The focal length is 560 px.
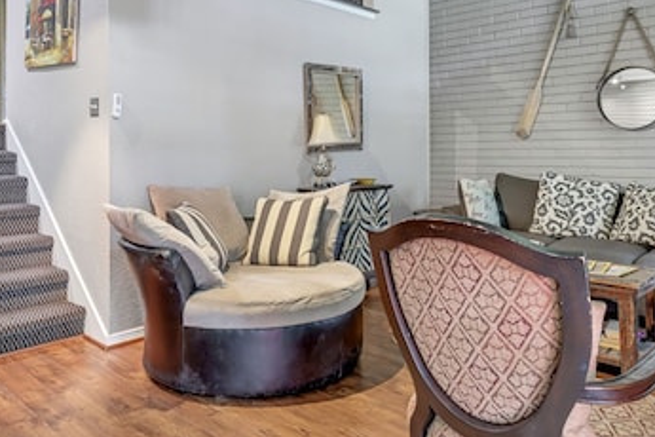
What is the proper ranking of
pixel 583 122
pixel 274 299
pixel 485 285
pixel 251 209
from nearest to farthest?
1. pixel 485 285
2. pixel 274 299
3. pixel 251 209
4. pixel 583 122

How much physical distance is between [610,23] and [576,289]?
4.23m

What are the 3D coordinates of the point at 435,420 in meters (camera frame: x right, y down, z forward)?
(0.28, 0.52, 1.51)

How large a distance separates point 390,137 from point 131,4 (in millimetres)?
2675

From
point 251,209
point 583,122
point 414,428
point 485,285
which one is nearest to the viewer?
point 485,285

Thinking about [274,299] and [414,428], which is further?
[274,299]

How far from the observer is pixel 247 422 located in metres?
2.43

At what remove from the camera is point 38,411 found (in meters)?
2.51

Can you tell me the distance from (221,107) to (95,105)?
2.66 feet

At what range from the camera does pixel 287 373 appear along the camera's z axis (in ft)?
8.64

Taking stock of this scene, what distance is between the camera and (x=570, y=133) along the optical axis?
4802mm

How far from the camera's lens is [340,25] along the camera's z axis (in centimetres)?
458

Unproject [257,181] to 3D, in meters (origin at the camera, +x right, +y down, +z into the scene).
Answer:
(-0.51, -0.27, 4.02)

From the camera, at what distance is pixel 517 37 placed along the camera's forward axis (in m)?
5.02

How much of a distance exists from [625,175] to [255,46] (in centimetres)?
308

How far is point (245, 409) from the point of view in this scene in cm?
255

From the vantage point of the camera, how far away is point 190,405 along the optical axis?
2579mm

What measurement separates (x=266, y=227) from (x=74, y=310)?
132 cm

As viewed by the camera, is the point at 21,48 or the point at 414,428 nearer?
the point at 414,428

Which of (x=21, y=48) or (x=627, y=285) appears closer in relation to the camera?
(x=627, y=285)

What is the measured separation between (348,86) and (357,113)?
247 mm

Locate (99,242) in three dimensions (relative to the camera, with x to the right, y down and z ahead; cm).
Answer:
(-137, 14, 337)

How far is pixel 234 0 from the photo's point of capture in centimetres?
377
